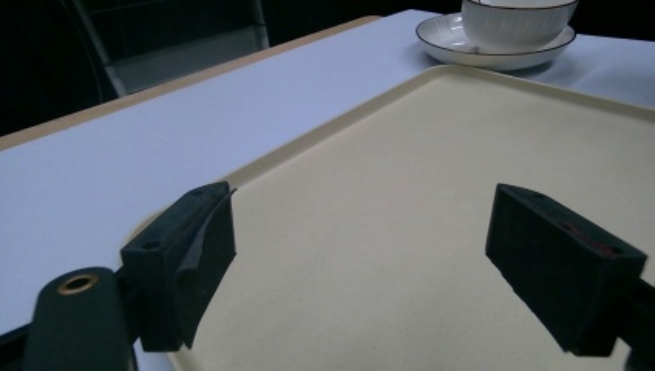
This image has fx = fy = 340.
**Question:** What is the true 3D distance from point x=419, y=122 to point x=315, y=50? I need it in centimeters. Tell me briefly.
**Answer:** Straight-line distance, point x=419, y=122 to point x=315, y=50: 26.1 cm.

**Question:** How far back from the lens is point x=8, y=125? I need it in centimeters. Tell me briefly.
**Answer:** The camera sees point x=8, y=125 at a depth of 132.5 cm.

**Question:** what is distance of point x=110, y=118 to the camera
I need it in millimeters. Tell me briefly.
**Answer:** In camera coordinates, point x=110, y=118 has a depth of 370 mm.

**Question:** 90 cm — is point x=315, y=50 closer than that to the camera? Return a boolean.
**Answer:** True

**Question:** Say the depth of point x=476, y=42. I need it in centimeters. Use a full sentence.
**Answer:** Seen from the camera, point x=476, y=42 lies at a depth of 38.0 cm.

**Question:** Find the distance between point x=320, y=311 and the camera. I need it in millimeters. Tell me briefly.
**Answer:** The distance from the camera to point x=320, y=311 is 174 mm.

